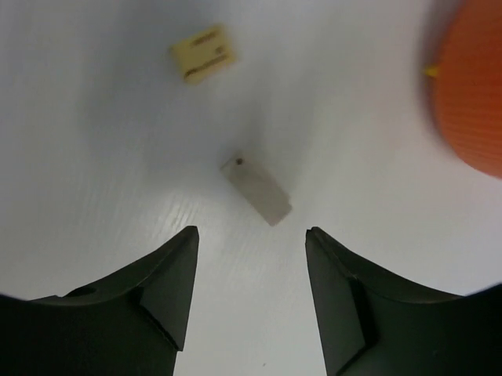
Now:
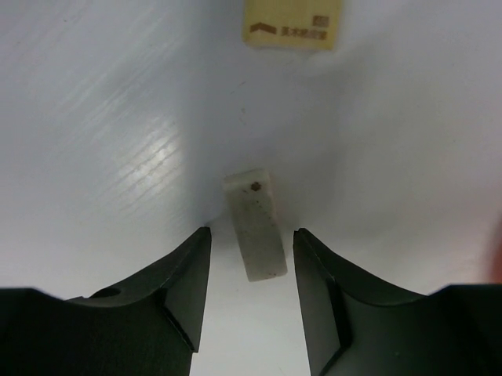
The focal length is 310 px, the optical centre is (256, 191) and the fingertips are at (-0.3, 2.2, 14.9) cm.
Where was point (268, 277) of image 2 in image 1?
[282, 216]
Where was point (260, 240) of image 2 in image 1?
[263, 193]
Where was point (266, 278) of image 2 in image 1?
[280, 218]
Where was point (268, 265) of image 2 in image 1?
[278, 208]
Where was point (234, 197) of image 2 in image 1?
[230, 176]
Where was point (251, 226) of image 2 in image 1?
[252, 187]
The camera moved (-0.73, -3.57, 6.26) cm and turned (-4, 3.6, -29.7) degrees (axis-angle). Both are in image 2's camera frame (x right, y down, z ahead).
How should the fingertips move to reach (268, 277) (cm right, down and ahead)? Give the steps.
Match in image 1: (282, 216)
Lens distortion: small
With the camera's turn undone = (282, 216) rotated by (4, -3.6, 29.7) degrees = (253, 200)
Shift in y = 200 - 277 = -77 px
Pixels from centre = 200 - 191 = 9 px
Depth = (focal length * move down - pixels from centre * move ahead) / shift = (310 * (-3.57) - 9 * 6.26) / (-77) = (-1106.7 - 56.34) / (-77) = -1163.04 / (-77) = 15.1 cm
Right of the camera = (x - centre x) * depth / focal length = (268 - 256) * 15.1 / 310 = 0.6 cm
Down from the camera = (y - centre y) * depth / focal length = (277 - 191) * 15.1 / 310 = 4.2 cm
Offset = (right, down, depth) - fingertips = (0.6, 4.2, 15.1) - (-0.3, 2.2, 14.9) = (0.9, 2.0, 0.2) cm
Between the fingers? maybe
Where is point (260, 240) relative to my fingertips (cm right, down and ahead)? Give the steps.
Match in image 1: (263, 193)
Lens distortion: small
With the camera's turn undone = (263, 193) rotated by (4, -3.6, 29.7) degrees = (248, 171)
Shift in y = 171 - 240 = -69 px
Pixels from centre = 171 - 191 = -20 px
Depth = (focal length * move down - pixels from centre * move ahead) / shift = (310 * (-3.57) - (-20) * 6.26) / (-69) = (-1106.7 - (-125.2)) / (-69) = -981.5 / (-69) = 14.2 cm
Right of the camera = (x - centre x) * depth / focal length = (260 - 256) * 14.2 / 310 = 0.2 cm
Down from the camera = (y - centre y) * depth / focal length = (240 - 191) * 14.2 / 310 = 2.2 cm
Offset = (right, down, depth) - fingertips = (0.2, 2.2, 14.2) - (-0.3, 2.2, 14.9) = (0.5, 0.0, -0.7) cm
Between the fingers? yes
